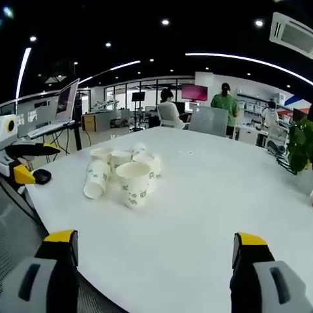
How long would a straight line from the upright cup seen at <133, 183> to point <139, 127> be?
about 495.8 cm
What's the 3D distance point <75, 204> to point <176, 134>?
about 87.8 cm
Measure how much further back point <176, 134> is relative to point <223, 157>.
about 43.3 cm
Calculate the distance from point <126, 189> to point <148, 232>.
about 9.5 cm
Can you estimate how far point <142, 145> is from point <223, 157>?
about 38.5 cm
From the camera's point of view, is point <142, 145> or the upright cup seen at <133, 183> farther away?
point <142, 145>
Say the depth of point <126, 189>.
about 26.5 cm
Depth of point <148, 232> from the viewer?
about 22.7 cm
